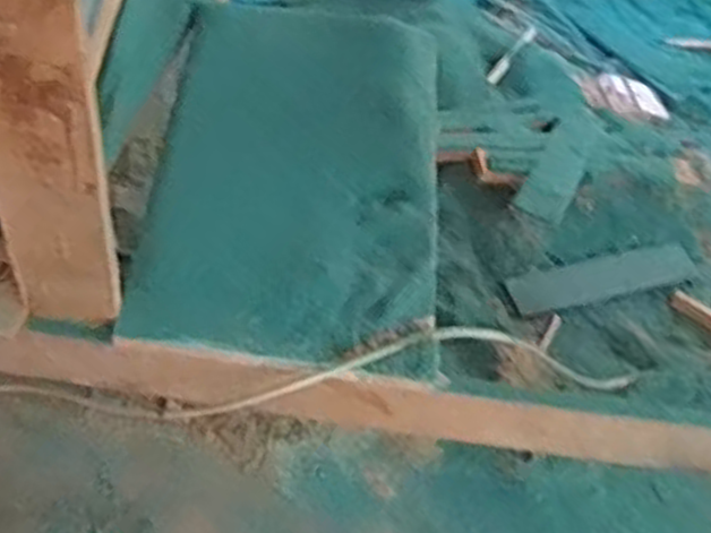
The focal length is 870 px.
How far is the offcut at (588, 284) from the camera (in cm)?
106.7
